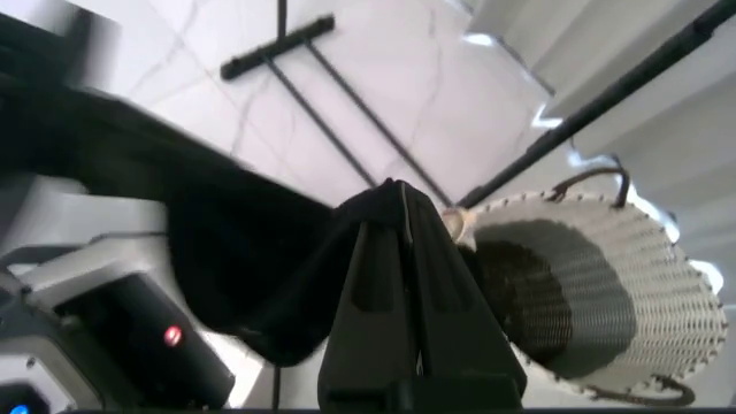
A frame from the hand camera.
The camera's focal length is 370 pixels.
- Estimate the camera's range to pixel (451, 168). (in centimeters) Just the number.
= 114.3
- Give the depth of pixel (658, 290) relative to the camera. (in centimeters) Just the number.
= 72.3
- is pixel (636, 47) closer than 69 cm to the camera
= Nope
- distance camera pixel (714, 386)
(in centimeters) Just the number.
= 110.8
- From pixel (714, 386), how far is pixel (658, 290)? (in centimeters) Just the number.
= 71.8
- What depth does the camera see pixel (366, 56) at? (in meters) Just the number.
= 1.205
